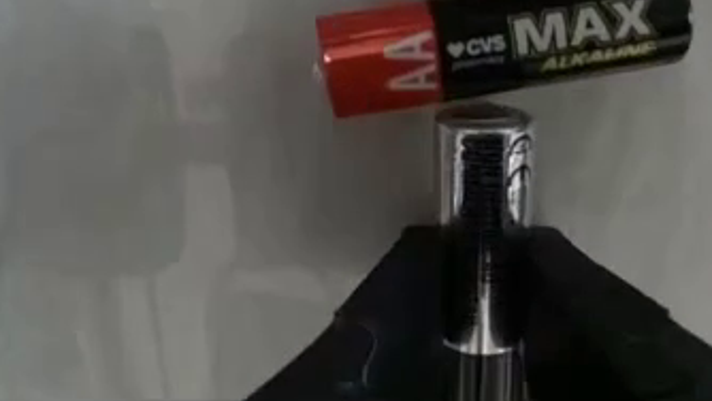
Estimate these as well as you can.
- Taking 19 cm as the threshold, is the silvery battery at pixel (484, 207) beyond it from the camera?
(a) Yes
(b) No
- b
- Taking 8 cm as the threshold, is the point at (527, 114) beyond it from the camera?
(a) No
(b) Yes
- b
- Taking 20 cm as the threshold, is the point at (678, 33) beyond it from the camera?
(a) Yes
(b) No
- b
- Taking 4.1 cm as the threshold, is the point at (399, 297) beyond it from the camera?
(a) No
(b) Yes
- b
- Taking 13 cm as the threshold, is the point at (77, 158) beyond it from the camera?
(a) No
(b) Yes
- a
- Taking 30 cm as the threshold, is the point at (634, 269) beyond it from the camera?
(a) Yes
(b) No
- b
